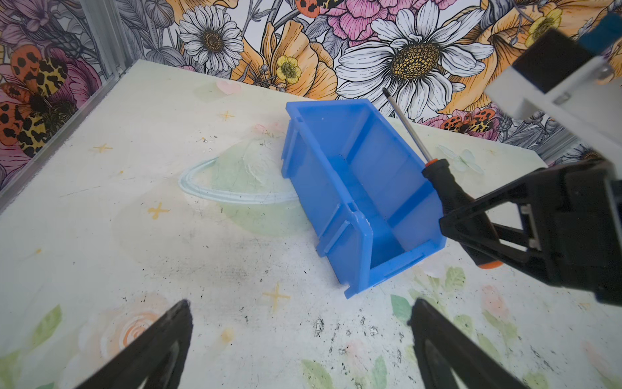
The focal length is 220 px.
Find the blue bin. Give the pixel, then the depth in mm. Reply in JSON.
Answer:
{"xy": [313, 173], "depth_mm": 303}

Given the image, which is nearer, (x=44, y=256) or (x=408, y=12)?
(x=44, y=256)

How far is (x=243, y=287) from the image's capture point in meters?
0.27

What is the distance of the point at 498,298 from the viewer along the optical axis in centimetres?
36.2

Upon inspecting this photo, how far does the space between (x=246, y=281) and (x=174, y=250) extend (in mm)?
97

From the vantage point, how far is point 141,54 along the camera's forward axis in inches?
18.73

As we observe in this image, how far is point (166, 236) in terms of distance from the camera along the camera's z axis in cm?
28.3

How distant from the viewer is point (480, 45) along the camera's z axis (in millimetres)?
489

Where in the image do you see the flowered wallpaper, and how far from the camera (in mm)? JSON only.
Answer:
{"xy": [416, 61], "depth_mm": 508}

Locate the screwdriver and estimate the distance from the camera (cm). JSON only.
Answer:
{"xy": [441, 183], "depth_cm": 22.0}

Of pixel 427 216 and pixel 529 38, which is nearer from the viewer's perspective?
pixel 427 216

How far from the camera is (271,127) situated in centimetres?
45.4

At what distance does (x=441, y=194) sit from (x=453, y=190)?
1.1 cm

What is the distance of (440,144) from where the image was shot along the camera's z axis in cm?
58.8

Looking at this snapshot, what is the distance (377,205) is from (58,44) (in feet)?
1.91

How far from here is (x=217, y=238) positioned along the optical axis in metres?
0.30

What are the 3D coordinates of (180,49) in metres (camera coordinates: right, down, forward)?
(-0.285, -0.298, 0.473)

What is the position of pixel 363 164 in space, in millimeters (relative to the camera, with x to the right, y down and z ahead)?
(95, -52, 409)

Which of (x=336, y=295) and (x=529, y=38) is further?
(x=529, y=38)

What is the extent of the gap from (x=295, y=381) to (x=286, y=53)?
0.54 m
